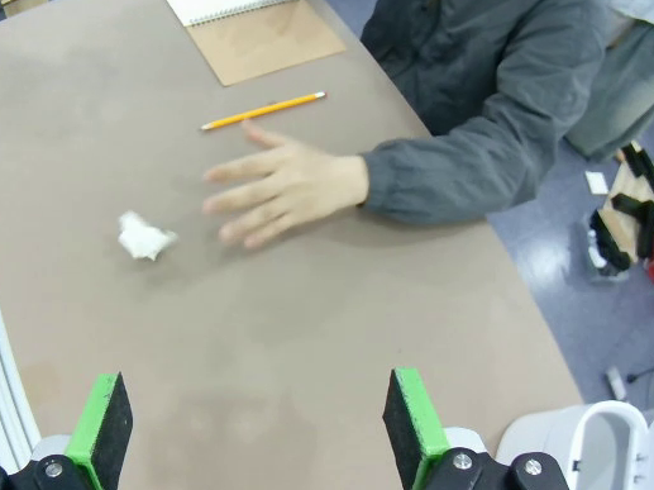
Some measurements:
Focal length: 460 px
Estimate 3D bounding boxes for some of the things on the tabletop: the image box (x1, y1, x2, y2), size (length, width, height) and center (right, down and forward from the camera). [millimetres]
- crumpled white paper: [119, 211, 178, 261]; [65, 46, 16]; [-202, -8, 472] mm

